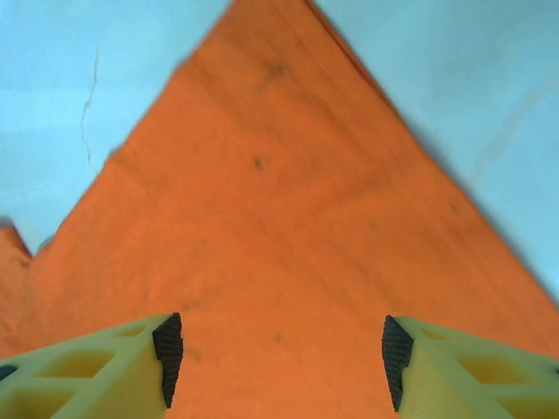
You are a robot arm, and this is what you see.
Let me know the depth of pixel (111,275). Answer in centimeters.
30.3 cm
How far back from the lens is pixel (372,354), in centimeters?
20.8 cm
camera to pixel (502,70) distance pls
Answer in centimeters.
13.8 cm
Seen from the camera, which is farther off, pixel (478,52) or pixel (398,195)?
Pixel (398,195)
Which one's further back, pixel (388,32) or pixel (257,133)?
Pixel (257,133)
